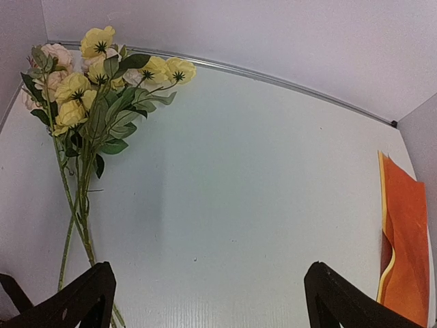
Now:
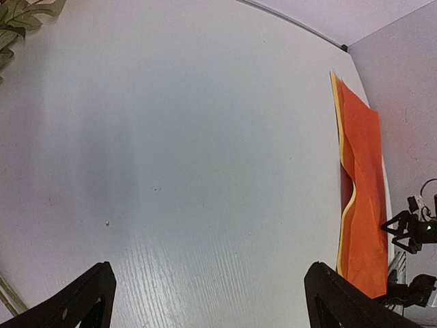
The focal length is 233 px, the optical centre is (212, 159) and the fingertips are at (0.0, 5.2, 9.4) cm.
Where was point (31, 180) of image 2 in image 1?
[143, 220]
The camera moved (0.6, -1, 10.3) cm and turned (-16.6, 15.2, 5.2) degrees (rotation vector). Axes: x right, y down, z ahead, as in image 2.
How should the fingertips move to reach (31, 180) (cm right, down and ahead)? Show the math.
In image 1: (143, 220)
Lens distortion: too large to triangulate
Depth by eye ≈ 17.6 cm
Right of the camera ≈ -17.3 cm
Down from the camera ≈ 2.0 cm
From the fingertips = (right, down, depth) - fingertips = (-17.3, 2.0, 17.6) - (0.0, 5.2, 9.4) = (-17.3, -3.2, 8.2) cm
Between the fingers? no
